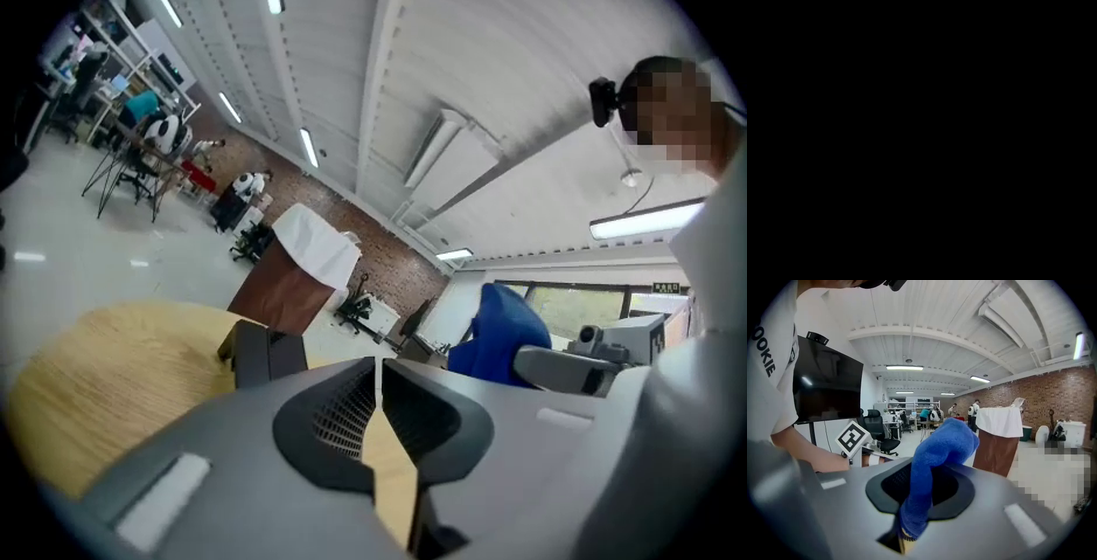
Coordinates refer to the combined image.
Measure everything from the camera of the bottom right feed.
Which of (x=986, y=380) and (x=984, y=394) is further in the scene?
(x=984, y=394)

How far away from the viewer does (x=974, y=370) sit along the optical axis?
3.067 meters

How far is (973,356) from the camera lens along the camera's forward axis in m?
2.159

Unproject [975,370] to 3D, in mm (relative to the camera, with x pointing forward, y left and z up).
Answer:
(3047, -2345, 2105)

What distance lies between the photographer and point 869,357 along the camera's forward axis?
2103 mm

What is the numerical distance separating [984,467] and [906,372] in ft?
13.142

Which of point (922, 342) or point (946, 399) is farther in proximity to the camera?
point (946, 399)

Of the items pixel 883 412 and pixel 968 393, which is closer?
pixel 883 412

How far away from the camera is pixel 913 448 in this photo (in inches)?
93.30

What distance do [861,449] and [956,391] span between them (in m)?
5.811

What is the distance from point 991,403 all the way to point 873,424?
17.218 feet

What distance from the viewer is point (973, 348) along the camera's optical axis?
5.239 feet

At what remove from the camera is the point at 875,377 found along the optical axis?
328.6 cm

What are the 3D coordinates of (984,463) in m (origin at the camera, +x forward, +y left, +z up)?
(0.664, -0.624, -0.477)

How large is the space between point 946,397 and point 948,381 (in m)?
1.190

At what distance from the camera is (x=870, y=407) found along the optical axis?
2.827 meters

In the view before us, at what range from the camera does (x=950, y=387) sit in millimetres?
4767

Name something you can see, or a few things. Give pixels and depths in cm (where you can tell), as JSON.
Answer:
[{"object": "shirt", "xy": [766, 362]}, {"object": "cloth", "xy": [935, 449], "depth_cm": 7.3}]
